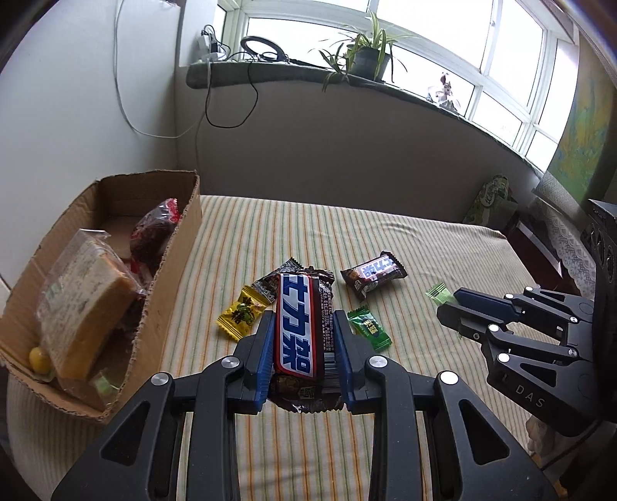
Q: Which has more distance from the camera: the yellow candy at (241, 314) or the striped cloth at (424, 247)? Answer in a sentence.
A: Given the striped cloth at (424, 247) and the yellow candy at (241, 314), the farther one from the lens is the striped cloth.
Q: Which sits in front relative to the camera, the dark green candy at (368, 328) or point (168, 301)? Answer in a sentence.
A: Of the dark green candy at (368, 328) and point (168, 301), the shallower in depth is point (168, 301).
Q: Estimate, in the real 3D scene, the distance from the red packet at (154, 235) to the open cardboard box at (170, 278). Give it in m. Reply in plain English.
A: Straight-line distance, the red packet at (154, 235) to the open cardboard box at (170, 278): 0.051 m.
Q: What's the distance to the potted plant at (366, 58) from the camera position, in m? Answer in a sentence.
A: In this image, the depth of the potted plant at (366, 58) is roughly 0.458 m.
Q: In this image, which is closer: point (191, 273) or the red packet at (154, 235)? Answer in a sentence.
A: Of the red packet at (154, 235) and point (191, 273), the one nearer the lens is the red packet at (154, 235).
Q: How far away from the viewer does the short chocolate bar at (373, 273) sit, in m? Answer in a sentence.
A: The distance from the camera to the short chocolate bar at (373, 273) is 0.232 m.
